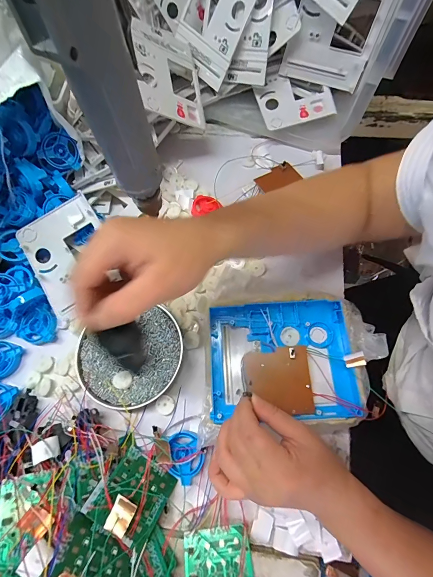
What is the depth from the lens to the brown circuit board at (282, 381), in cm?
33.4
